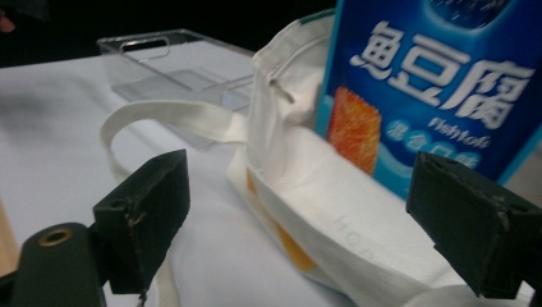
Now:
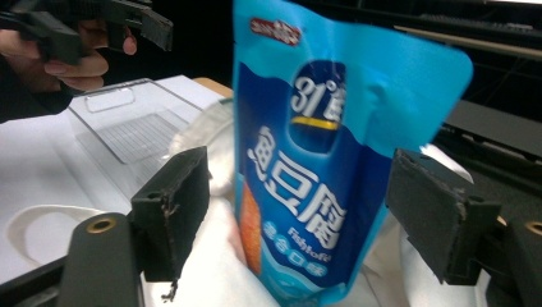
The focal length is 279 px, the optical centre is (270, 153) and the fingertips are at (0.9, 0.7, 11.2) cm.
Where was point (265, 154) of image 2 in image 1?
[383, 51]
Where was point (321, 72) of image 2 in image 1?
out of view
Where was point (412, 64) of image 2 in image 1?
out of view
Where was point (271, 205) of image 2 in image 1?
[399, 101]
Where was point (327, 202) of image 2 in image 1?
[490, 77]
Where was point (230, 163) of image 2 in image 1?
[310, 88]
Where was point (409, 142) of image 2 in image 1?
out of view
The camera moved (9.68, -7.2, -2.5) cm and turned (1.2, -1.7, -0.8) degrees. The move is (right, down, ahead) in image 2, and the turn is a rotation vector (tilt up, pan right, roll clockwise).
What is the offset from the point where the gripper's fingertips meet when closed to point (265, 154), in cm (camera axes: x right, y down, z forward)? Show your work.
Same point in image 1: (383, 51)
Lens distortion: small
Corrected for the turn = (383, 51) rotated by (-1.2, 1.7, 0.8) degrees = (393, 58)
Parallax in x = 393 - 265 = 128 px
Pixels from centre = 393 - 270 = 123 px
Depth = (focal length * move right - pixels from centre * move ahead) / parallax = (279 * 9.68 - 123 * (-2.5)) / 128 = (2700.72 - (-307.5)) / 128 = 3008.22 / 128 = 23.5 cm
Right of the camera = (x - centre x) * depth / focal length = (265 - 270) * 23.5 / 279 = -0.4 cm
Down from the camera = (y - centre y) * depth / focal length = (154 - 153) * 23.5 / 279 = 0.1 cm
Offset = (right, down, depth) - fingertips = (-0.4, 0.1, 23.5) - (0.9, 0.7, 11.2) = (-1.3, -0.6, 12.3) cm
If I closed now, would that point be between the fingertips? no
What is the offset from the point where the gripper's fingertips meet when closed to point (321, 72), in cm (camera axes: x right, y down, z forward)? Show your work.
Same point in image 1: out of view, so can't triangulate
Depth by eye: about 17.6 cm
Right of the camera = (x - centre x) * depth / focal length = (321 - 270) * 17.6 / 279 = 3.2 cm
Down from the camera = (y - centre y) * depth / focal length = (72 - 153) * 17.6 / 279 = -5.1 cm
Offset = (right, down, depth) - fingertips = (3.2, -5.1, 17.6) - (0.9, 0.7, 11.2) = (2.3, -5.8, 6.4) cm
If I closed now, would that point be between the fingertips? no
